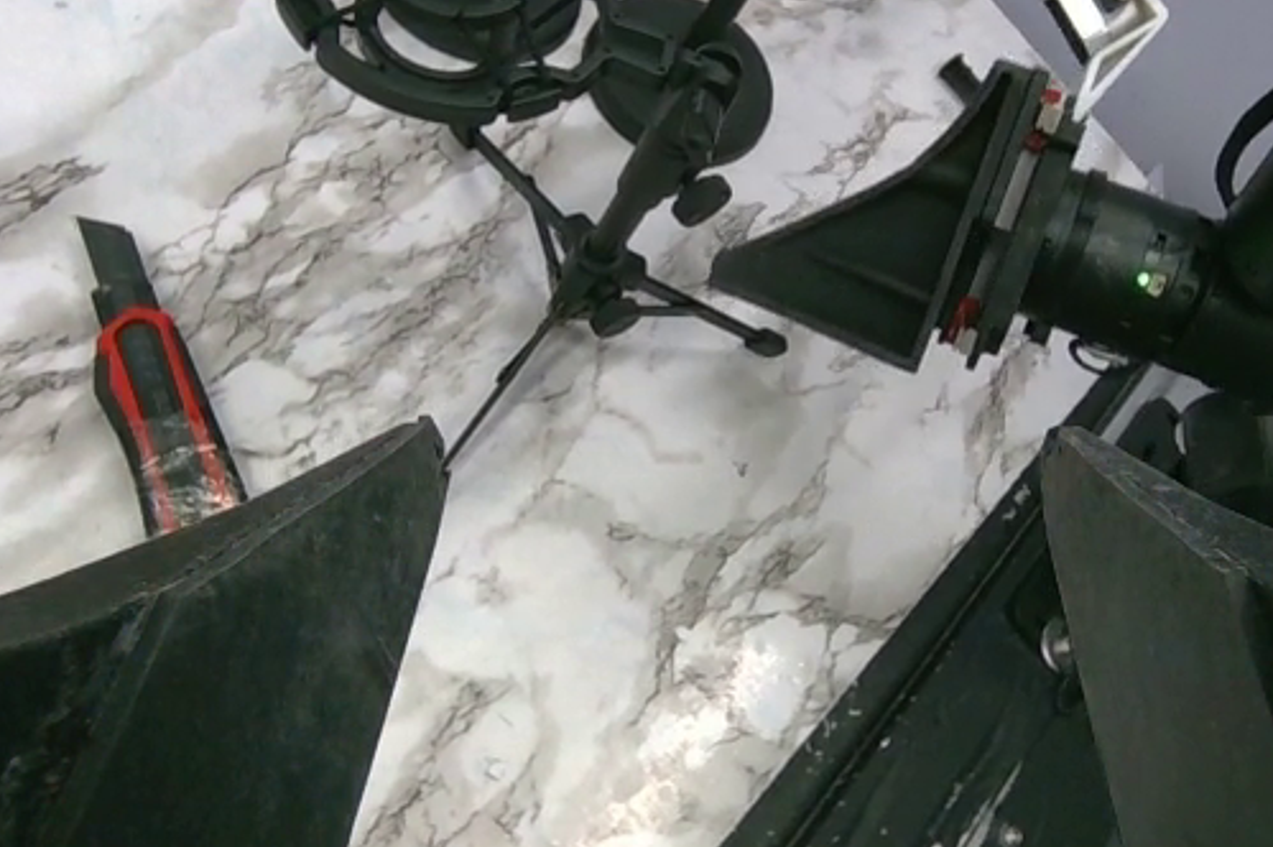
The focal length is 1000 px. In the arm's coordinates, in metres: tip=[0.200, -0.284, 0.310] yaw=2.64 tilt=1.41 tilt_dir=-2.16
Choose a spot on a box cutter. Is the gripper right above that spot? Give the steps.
Box cutter: pixel (151, 419)
Going straight down, the gripper lands at: (421, 714)
Gap right in the image ≈ -0.114 m
Gap up in the image ≈ 0.091 m
Image right, in the arm's axes = (cos(yaw), sin(yaw)) = (cos(2.64), sin(2.64)) = (-0.877, 0.481)
Image up, in the arm's axes = (-sin(yaw), cos(yaw)) = (-0.481, -0.877)
Move = gap right × image right + gap up × image up = -0.114 × (-0.877, 0.481) + 0.091 × (-0.481, -0.877) = (0.056, -0.135) m
Goal = tip + move = (0.200, -0.284) + (0.056, -0.135) = (0.256, -0.419) m
Length of the move = √(0.056² + (-0.135)²) = 0.146 m
Lined up (within 0.02 m)? 0.146 ≥ 0.02, so no
